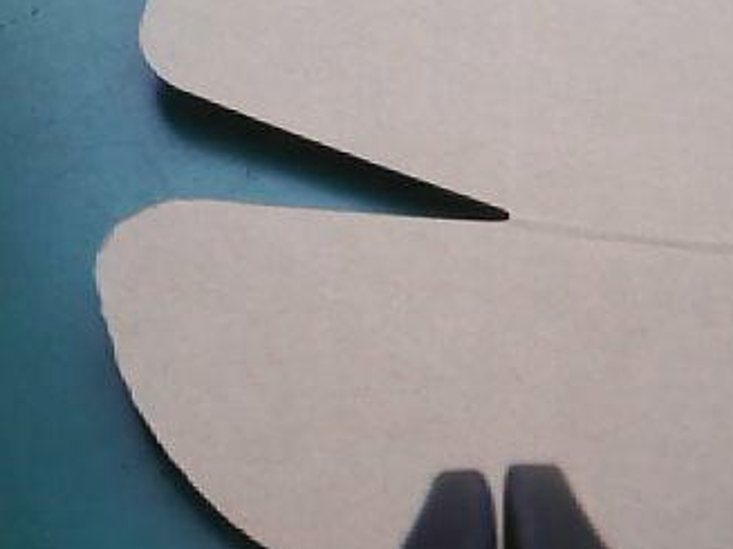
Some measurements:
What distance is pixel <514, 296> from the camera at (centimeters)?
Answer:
Around 26.3 centimeters.
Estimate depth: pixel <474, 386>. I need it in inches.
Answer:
Around 10.0 inches.
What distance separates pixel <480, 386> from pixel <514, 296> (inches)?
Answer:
Around 1.0 inches.
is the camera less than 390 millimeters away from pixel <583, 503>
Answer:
Yep.
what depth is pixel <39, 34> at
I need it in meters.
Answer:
Around 0.295 meters.
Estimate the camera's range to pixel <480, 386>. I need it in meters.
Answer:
Around 0.253 meters.
